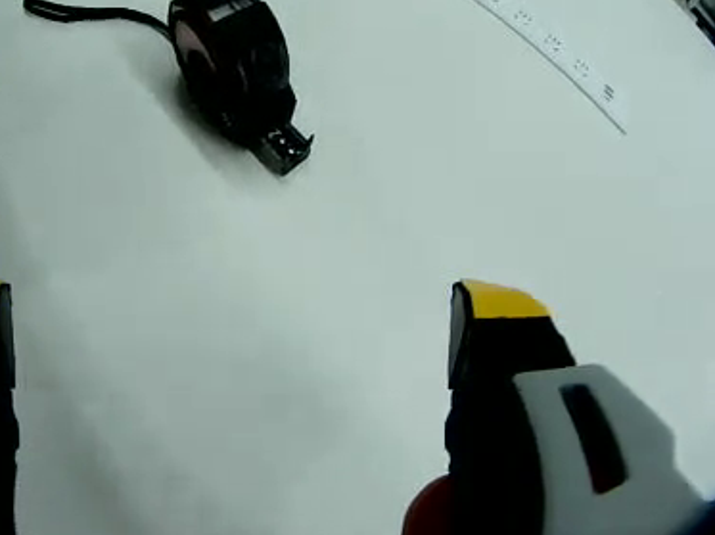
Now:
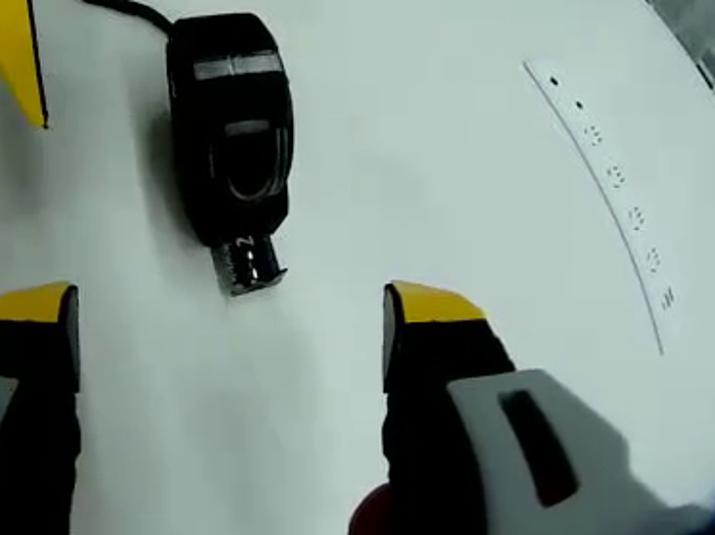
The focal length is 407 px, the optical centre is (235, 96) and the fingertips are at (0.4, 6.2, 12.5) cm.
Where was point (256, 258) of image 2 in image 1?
[287, 141]
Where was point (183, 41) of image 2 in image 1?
[190, 2]
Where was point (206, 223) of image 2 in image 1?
[244, 128]
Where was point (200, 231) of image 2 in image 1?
[238, 140]
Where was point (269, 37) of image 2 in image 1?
out of view
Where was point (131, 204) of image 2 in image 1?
[178, 144]
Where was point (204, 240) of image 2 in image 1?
[243, 145]
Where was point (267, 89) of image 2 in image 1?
[260, 16]
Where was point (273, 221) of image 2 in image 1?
[288, 111]
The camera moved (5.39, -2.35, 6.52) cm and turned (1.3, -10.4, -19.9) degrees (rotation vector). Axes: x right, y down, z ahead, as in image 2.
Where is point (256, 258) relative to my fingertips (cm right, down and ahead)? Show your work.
Same point in image 1: (287, 141)
Lens distortion: small
Without the rotation = (287, 141) rotated by (-1.3, 10.4, 19.9) degrees = (342, 181)
Parallax in x = 342 - 256 = 86 px
Pixels from centre = 342 - 235 = 107 px
Depth = (focal length × move right - pixels from centre × move ahead) / parallax = (407 × 5.39 - 107 × 6.52) / 86 = (2193.73 - 697.64) / 86 = 1496.09 / 86 = 17.4 cm
Right of the camera ≈ 1.0 cm
Down from the camera ≈ 7.3 cm
From the fingertips = (right, down, depth) - fingertips = (1.0, 7.3, 17.4) - (0.4, 6.2, 12.5) = (0.6, 1.1, 4.9) cm
Between the fingers? no
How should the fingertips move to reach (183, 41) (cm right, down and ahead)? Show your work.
Same point in image 1: (190, 2)
Lens distortion: small
Without the rotation = (190, 2) rotated by (-1.3, 10.4, 19.9) degrees = (296, 14)
Parallax in x = 296 - 183 = 113 px
Pixels from centre = 296 - 235 = 61 px
Depth = (focal length × move right - pixels from centre × move ahead) / parallax = (407 × 5.39 - 61 × 6.52) / 113 = (2193.73 - 397.72) / 113 = 1796.01 / 113 = 15.9 cm
Right of the camera = (x - centre x) × depth / focal length = (183 - 235) × 15.9 / 407 = -2.0 cm
Down from the camera = (y - centre y) × depth / focal length = (41 - 96) × 15.9 / 407 = -2.1 cm
From the fingertips = (right, down, depth) - fingertips = (-2.0, -2.1, 15.9) - (0.4, 6.2, 12.5) = (-2.4, -8.3, 3.4) cm
Between the fingers? no
